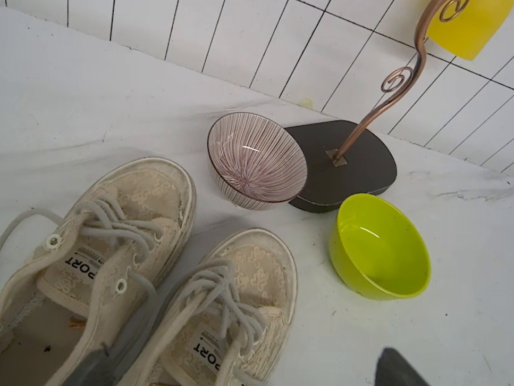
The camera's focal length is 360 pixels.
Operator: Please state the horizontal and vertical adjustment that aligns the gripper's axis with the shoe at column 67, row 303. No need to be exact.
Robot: left 4 in and down 4 in
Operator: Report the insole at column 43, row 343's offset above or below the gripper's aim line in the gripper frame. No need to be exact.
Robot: down 5 in
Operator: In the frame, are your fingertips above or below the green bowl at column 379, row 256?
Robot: below
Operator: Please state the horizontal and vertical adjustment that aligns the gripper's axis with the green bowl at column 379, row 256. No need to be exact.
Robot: right 7 in and down 8 in
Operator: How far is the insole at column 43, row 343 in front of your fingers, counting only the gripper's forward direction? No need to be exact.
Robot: ~4 in
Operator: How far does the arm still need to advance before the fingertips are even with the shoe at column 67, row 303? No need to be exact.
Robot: ~4 in
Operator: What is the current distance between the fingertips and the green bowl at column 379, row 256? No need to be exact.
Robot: ~14 in
